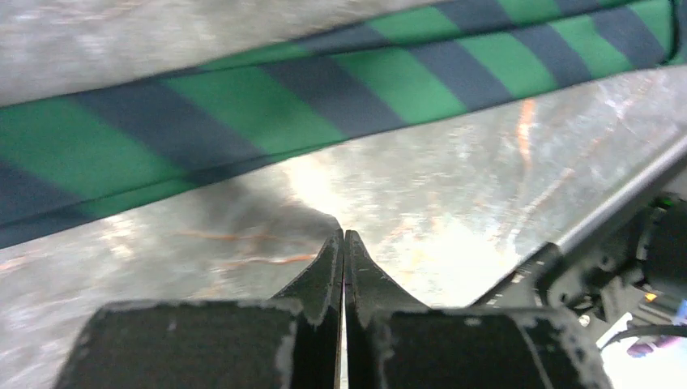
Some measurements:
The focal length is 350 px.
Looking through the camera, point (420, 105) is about 157 mm away.
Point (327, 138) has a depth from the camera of 145 mm.
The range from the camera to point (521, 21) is 169 mm.
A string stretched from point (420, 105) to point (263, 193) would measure 79 mm.
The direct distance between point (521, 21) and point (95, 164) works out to 191 mm.
